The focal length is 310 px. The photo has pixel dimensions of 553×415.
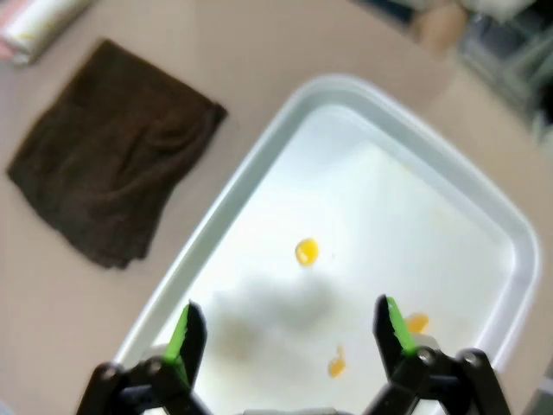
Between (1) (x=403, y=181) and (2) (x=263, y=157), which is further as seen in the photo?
(1) (x=403, y=181)

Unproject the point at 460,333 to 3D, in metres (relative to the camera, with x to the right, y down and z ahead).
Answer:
(0.175, 0.114, 0.249)

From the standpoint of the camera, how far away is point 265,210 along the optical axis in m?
0.25

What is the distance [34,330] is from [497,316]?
0.45 metres

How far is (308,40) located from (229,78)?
89 mm

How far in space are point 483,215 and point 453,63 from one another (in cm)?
17.3

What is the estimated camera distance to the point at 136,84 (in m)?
0.24

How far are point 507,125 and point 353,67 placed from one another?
19.8cm

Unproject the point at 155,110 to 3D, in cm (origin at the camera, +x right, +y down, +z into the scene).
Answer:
(-10.1, -8.6, 24.1)

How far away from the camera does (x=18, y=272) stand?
22.3 cm

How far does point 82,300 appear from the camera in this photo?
22.7cm

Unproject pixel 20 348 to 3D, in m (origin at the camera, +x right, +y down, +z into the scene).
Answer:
(-0.252, 0.133, 0.214)

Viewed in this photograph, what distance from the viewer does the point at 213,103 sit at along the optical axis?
0.25 m

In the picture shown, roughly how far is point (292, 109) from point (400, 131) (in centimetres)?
10.1

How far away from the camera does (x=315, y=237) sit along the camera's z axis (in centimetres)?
24.9

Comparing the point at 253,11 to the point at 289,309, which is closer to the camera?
the point at 289,309

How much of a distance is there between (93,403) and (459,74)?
39.9 centimetres

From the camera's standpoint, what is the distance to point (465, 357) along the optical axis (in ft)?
0.27

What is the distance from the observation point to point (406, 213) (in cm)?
25.9

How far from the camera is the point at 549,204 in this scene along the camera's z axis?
0.28 meters
